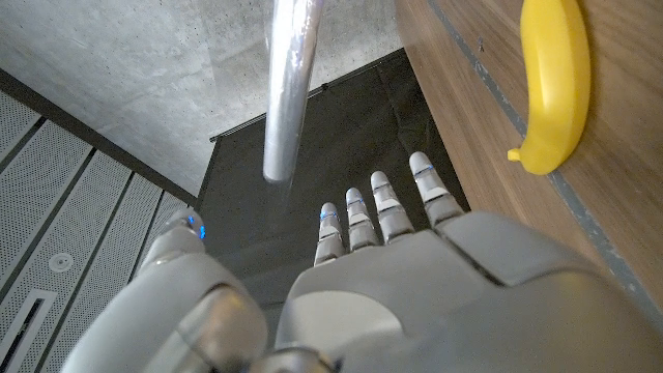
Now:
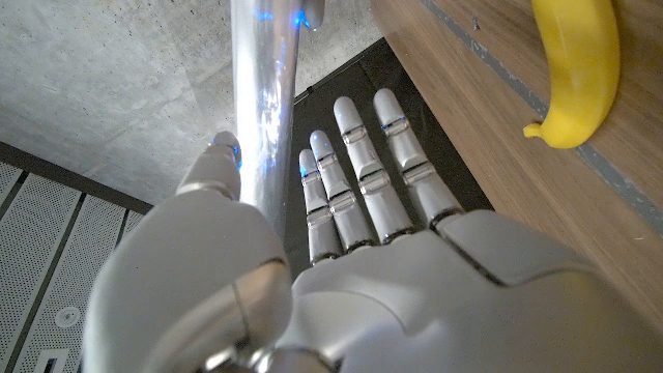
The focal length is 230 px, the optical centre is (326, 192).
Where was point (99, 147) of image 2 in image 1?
[116, 107]
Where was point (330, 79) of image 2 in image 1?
[346, 79]
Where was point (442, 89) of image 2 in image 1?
[447, 105]
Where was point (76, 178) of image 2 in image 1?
[89, 133]
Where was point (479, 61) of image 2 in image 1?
[480, 82]
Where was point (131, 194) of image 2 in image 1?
[138, 157]
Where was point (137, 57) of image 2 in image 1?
[164, 26]
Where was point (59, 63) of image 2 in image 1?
[90, 20]
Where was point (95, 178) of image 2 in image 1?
[108, 136]
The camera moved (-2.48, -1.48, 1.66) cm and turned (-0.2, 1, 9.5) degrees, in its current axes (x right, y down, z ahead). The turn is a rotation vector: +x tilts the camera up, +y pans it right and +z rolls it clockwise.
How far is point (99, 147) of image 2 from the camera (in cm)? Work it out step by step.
Same point in image 1: (116, 107)
Lens distortion: small
With the camera's turn undone = (116, 107) rotated by (0.2, -1, -9.5) degrees = (97, 141)
Disparity in y = 141 − 147 = -6 px, too small to triangulate
Estimated depth ≈ 108.2 cm
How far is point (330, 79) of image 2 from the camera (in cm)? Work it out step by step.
Same point in image 1: (346, 79)
Lens distortion: small, but non-square pixels can throw off triangulation
Estimated depth ≈ 93.5 cm
